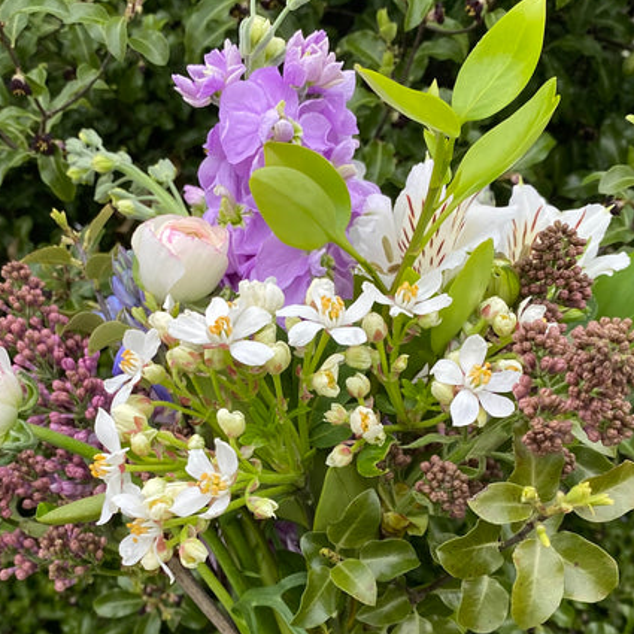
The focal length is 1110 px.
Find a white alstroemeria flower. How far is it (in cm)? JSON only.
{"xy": [403, 221], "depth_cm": 41.8}
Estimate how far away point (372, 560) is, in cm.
43.5
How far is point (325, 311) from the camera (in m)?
0.383
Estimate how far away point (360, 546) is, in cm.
43.7
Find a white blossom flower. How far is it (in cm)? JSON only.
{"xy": [548, 215], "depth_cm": 42.3}
